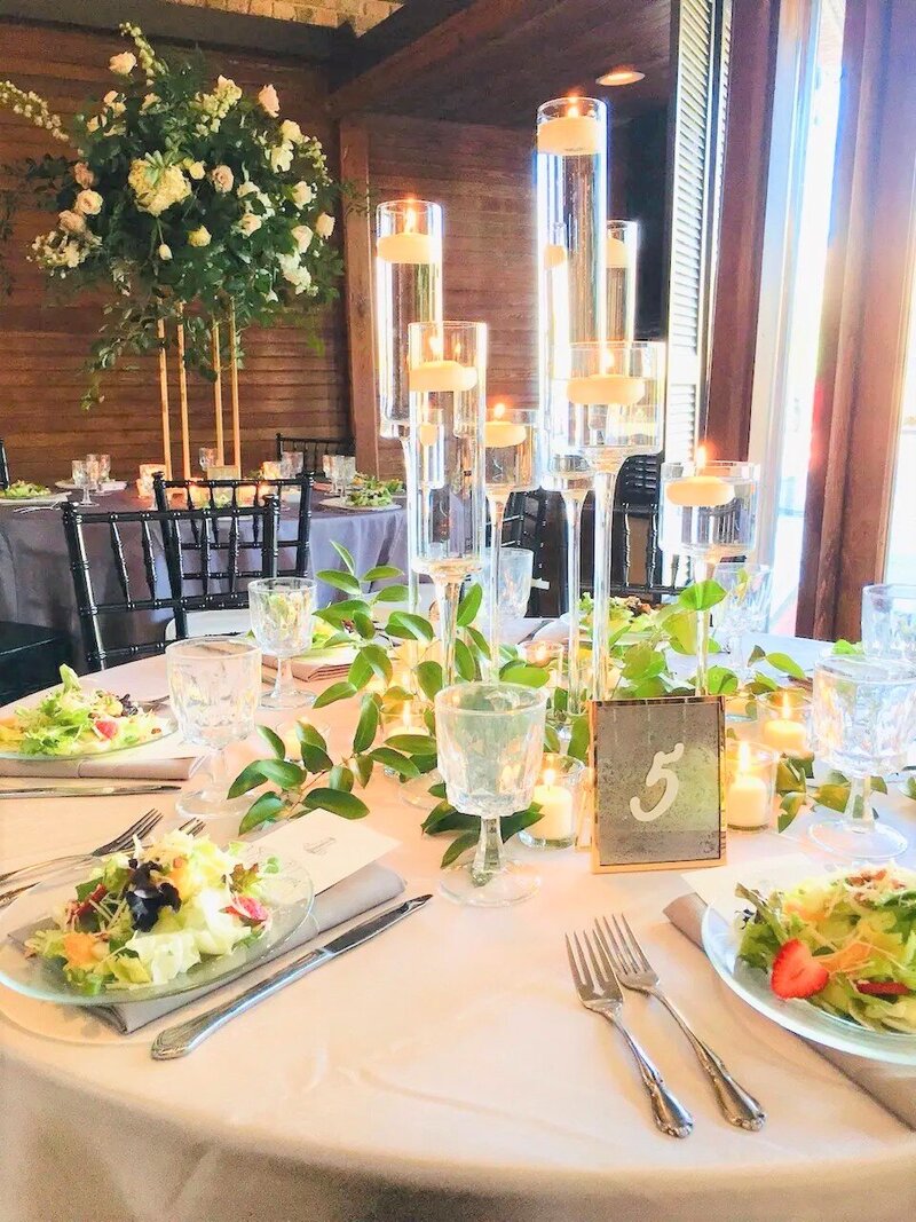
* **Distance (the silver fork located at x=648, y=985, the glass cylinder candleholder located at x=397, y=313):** 69.0 centimeters.
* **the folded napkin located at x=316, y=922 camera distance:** 89.5 centimeters.
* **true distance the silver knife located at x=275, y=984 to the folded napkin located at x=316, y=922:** 7.1 centimeters.
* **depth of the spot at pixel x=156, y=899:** 84.0 centimeters.
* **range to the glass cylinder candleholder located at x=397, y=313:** 127.6 centimeters.
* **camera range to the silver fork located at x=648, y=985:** 83.6 centimeters.
